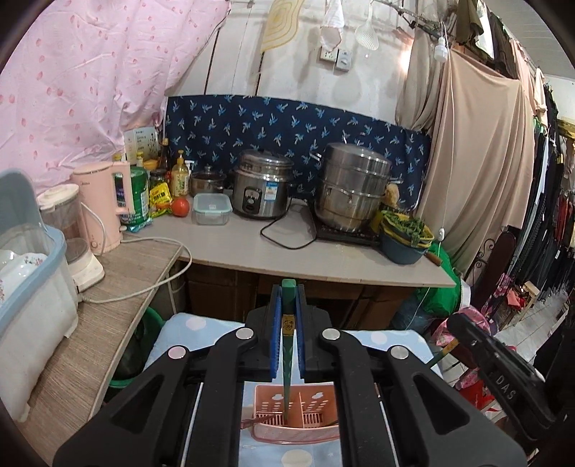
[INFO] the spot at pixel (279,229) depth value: 88.0 cm.
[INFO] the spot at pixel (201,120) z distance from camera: 96.3 cm.
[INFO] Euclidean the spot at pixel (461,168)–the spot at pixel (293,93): 100.7 cm.
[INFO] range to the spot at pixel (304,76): 96.5 cm.
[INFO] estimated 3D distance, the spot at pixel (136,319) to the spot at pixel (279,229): 62.8 cm.
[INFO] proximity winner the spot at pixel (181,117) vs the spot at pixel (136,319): The spot at pixel (136,319).
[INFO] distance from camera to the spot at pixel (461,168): 90.6 cm.
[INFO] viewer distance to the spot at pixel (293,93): 100.9 cm.
